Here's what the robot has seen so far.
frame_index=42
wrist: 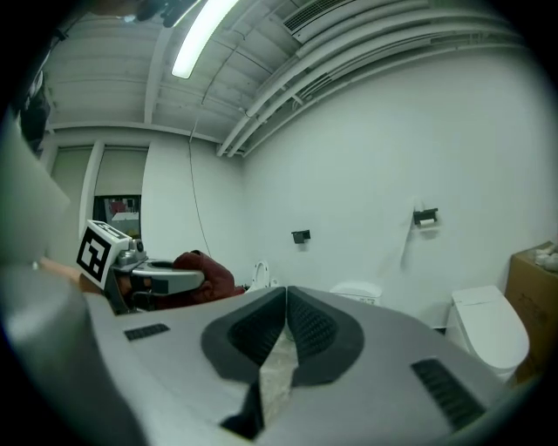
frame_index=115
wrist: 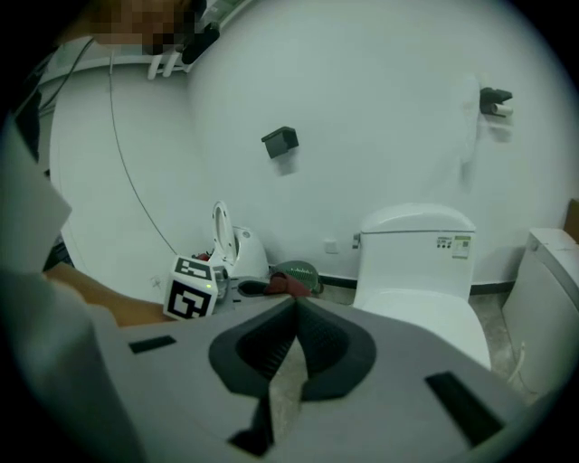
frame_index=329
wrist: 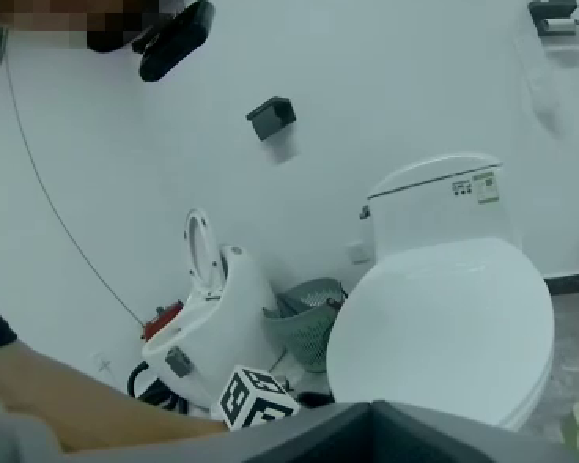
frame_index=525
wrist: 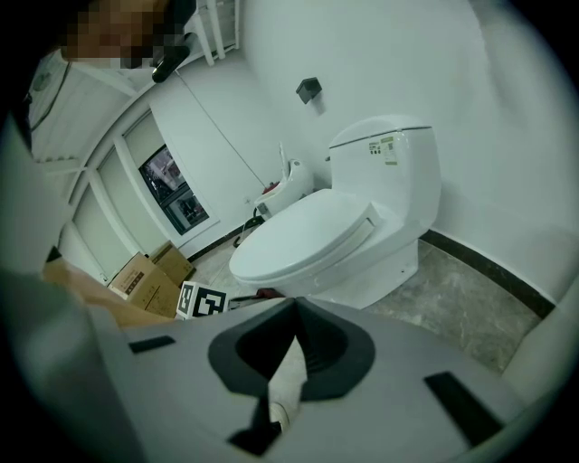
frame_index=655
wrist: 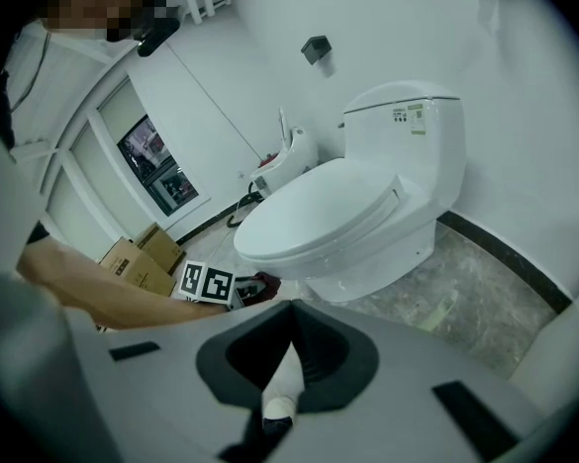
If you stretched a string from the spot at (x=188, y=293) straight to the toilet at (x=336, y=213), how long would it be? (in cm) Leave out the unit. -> 31.2
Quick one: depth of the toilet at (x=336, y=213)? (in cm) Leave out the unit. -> 29.0
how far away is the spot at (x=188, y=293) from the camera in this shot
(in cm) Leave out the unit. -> 22.2
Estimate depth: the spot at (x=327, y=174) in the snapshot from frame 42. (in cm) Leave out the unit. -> 122.8
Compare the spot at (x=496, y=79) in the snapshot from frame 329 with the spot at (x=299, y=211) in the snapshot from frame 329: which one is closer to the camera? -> spot at (x=496, y=79) in the snapshot from frame 329
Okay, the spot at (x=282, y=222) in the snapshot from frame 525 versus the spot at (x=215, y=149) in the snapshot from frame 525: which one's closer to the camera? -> spot at (x=282, y=222) in the snapshot from frame 525
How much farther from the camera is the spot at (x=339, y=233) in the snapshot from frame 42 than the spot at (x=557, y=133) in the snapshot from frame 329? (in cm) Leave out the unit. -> 70.8
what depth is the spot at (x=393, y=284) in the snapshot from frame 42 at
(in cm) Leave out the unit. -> 84.5
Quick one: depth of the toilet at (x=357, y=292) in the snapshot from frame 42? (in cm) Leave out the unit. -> 77.7
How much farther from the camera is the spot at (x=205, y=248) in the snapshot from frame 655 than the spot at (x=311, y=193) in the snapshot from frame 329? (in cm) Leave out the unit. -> 45.8
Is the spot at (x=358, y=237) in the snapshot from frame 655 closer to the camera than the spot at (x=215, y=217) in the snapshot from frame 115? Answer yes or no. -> Yes
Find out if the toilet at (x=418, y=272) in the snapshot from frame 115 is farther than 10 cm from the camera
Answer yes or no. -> Yes
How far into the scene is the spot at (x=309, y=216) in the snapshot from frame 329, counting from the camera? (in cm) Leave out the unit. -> 117.9
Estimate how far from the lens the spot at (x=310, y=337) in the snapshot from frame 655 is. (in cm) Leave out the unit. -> 6.6
